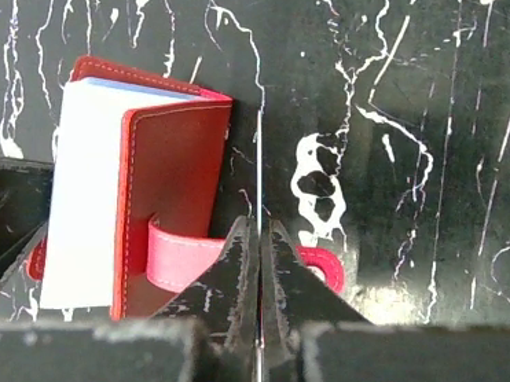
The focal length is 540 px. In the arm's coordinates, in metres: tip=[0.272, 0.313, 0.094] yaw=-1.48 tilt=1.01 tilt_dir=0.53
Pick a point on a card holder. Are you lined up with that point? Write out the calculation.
Card holder: pixel (175, 140)
Where the gripper would land if lowered straight down: (376, 215)
Error right in the image ≈ -0.057 m
Error up in the image ≈ 0.029 m
Image right, in the arm's axes = (cos(yaw), sin(yaw)) = (cos(-1.48), sin(-1.48)) = (0.091, -0.996)
Image up, in the arm's axes = (-sin(yaw), cos(yaw)) = (0.996, 0.091)
Move = error right * image right + error up * image up = -0.057 * (0.091, -0.996) + 0.029 * (0.996, 0.091) = (0.024, 0.059) m
Goal = tip + move = (0.272, 0.313) + (0.024, 0.059) = (0.296, 0.372) m
Distance to move = sqrt(0.024^2 + 0.059^2) = 0.064 m
Lined up (within 0.02 m)? 0.064 >= 0.02, so no
